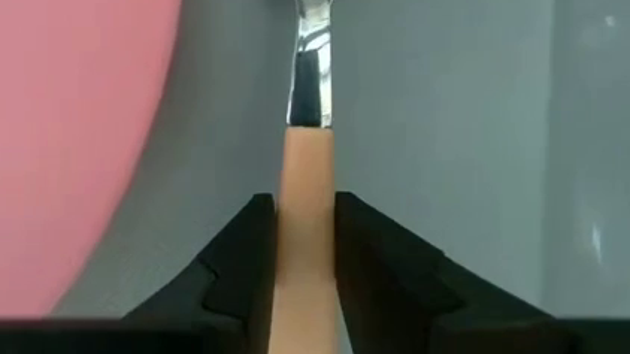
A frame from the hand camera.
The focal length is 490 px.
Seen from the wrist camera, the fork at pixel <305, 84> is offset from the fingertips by 1 millimeter to the left.
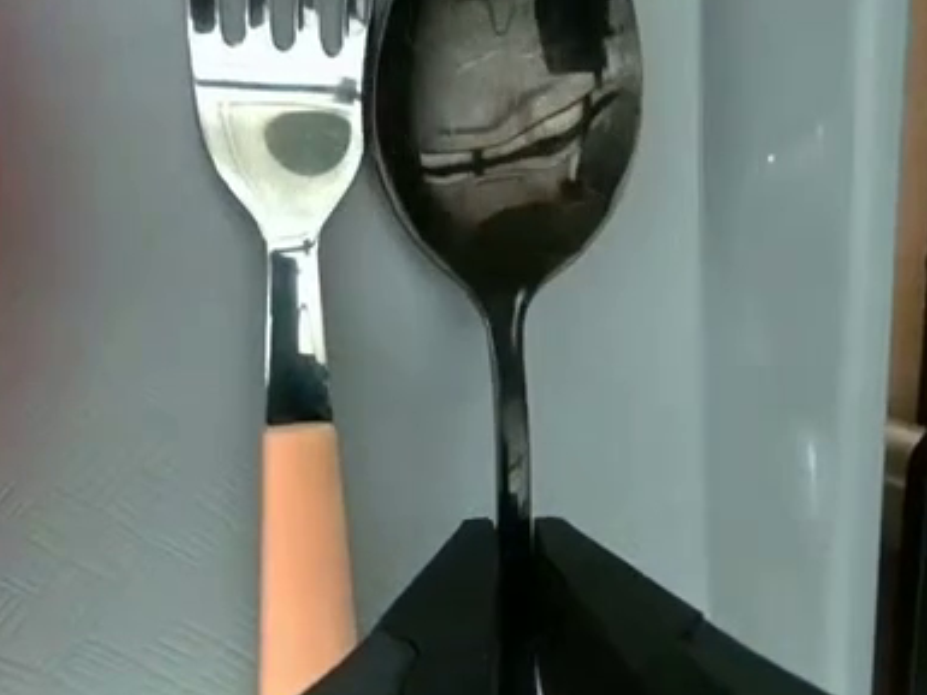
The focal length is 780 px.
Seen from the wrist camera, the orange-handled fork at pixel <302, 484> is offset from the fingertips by 31 millimeters to the left.
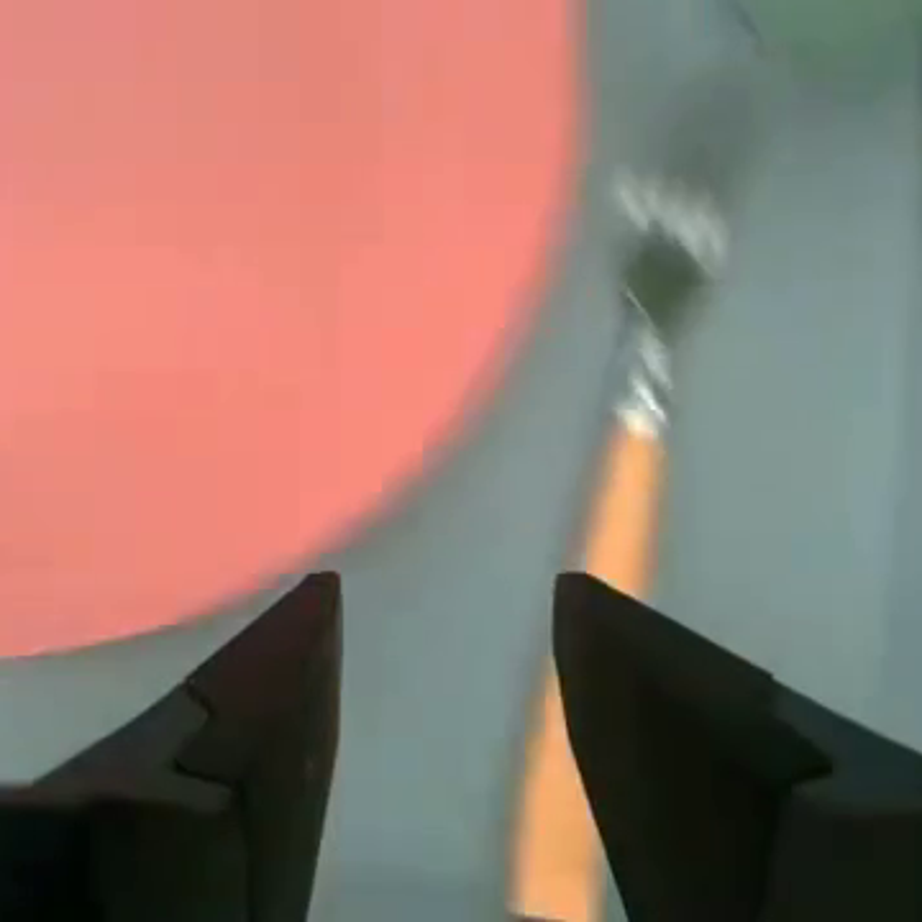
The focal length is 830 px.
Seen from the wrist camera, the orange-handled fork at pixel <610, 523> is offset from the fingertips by 41 millimeters to the right.
